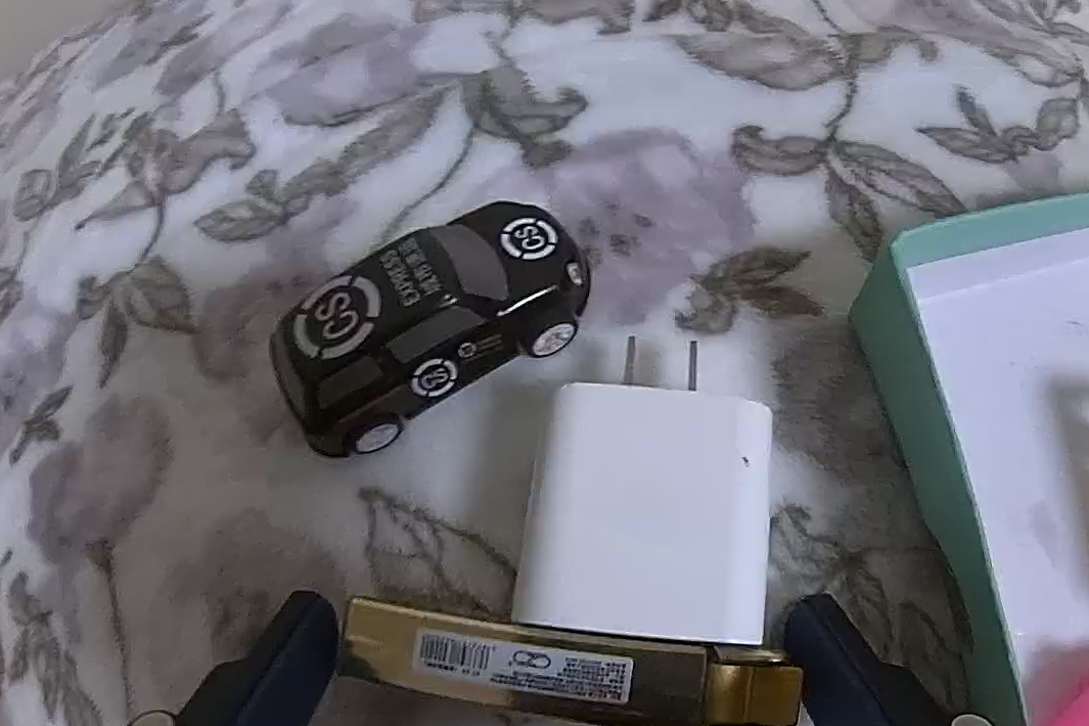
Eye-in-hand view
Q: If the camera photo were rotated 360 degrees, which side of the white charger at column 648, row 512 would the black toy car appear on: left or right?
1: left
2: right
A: 1
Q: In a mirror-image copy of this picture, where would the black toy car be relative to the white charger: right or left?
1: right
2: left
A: 1
